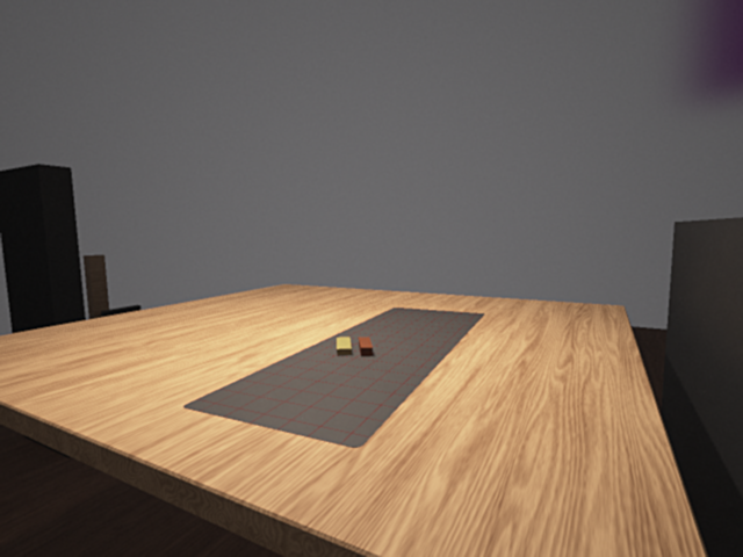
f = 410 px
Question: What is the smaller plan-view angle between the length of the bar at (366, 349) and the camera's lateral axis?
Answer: 85 degrees

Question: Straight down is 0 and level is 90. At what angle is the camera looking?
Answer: 83 degrees

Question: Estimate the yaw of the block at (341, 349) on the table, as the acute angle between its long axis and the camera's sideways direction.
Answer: 85 degrees

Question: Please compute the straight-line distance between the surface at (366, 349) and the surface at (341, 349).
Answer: 4 cm

